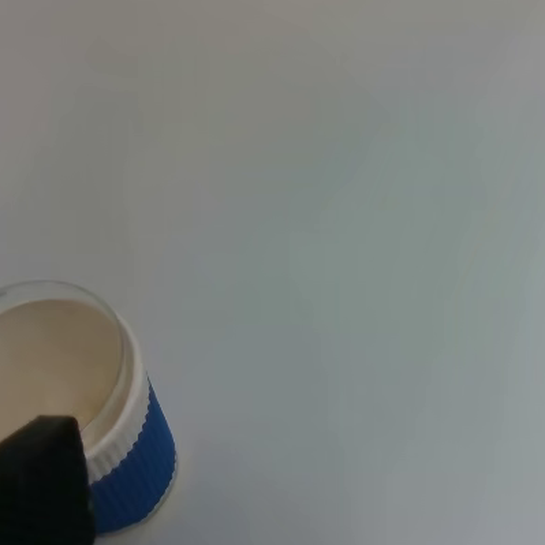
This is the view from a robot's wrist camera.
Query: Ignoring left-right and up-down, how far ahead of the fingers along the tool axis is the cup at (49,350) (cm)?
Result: 17
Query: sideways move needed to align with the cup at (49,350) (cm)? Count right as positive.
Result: -13
